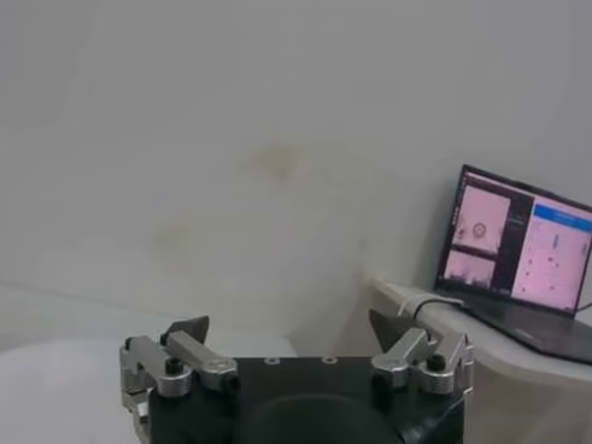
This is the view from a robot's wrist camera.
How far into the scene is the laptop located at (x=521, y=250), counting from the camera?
32.4 inches
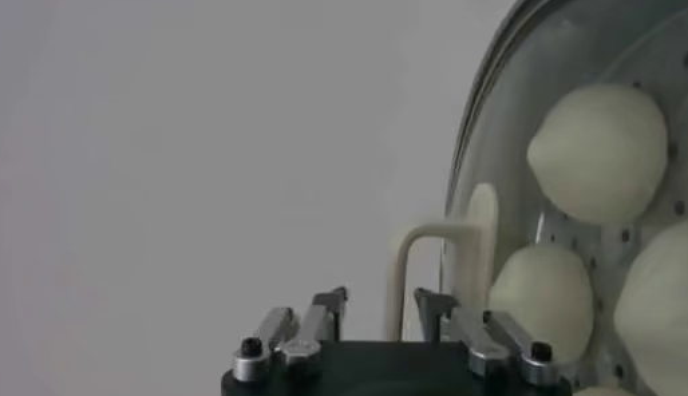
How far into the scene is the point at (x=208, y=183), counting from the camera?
20.4 inches
